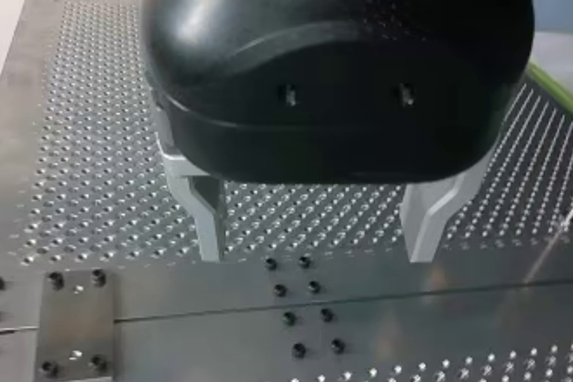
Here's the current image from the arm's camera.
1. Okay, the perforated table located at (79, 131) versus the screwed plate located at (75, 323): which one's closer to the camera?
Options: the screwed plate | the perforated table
the screwed plate
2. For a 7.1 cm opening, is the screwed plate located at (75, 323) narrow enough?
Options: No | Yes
Yes
